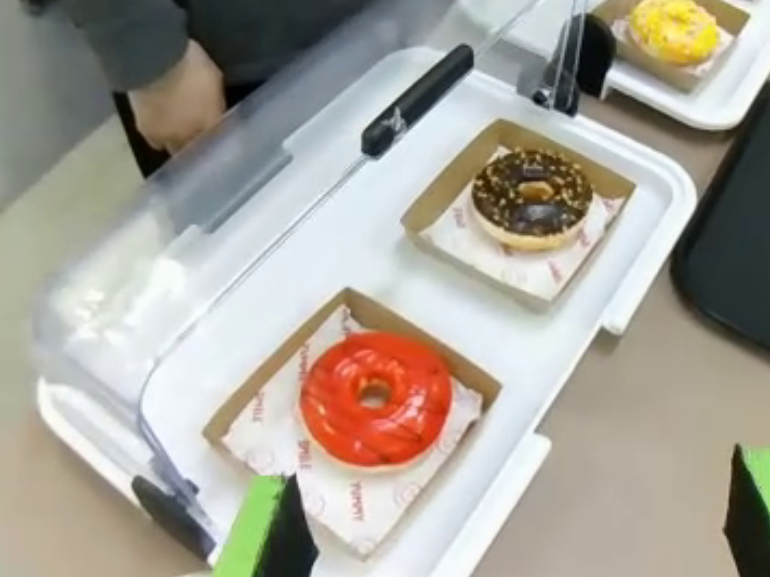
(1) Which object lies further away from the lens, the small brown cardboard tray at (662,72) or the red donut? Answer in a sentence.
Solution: When the small brown cardboard tray at (662,72) and the red donut are compared by camera distance, the farther is the small brown cardboard tray.
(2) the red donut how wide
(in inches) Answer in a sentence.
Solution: The red donut is approximately 3.5 inches in width.
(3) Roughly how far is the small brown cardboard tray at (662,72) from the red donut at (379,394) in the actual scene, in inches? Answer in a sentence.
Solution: The estimated distance from the red donut at (379,394) to the small brown cardboard tray at (662,72) is 16.8 inches.
